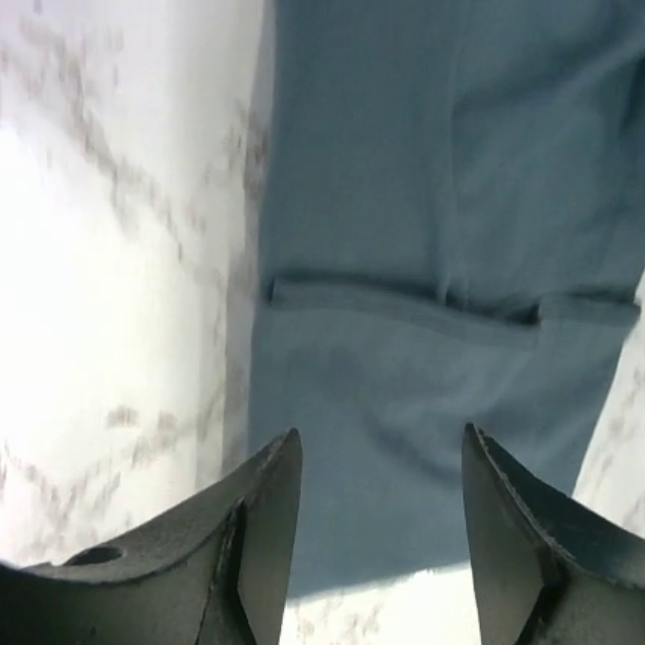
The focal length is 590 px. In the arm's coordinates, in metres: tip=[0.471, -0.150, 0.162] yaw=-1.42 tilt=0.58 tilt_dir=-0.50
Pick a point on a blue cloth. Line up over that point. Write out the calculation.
Blue cloth: pixel (472, 169)
Spot straight below the gripper: (272, 290)
Offset right in the image ≈ 0.099 m
Offset up in the image ≈ 0.047 m
Image right, in the arm's axes = (cos(yaw), sin(yaw)) = (cos(-1.42), sin(-1.42)) = (0.150, -0.989)
Image up, in the arm's axes = (-sin(yaw), cos(yaw)) = (0.989, 0.150)
Move = offset right × image right + offset up × image up = 0.099 × (0.150, -0.989) + 0.047 × (0.989, 0.150) = (0.061, -0.091) m
Target = tip + move = (0.471, -0.150) + (0.061, -0.091) = (0.532, -0.241) m
Length of the move = √(0.061² + (-0.091)²) = 0.110 m
Lined up before the move (within 0.02 m)? 0.110 ≥ 0.02, so no
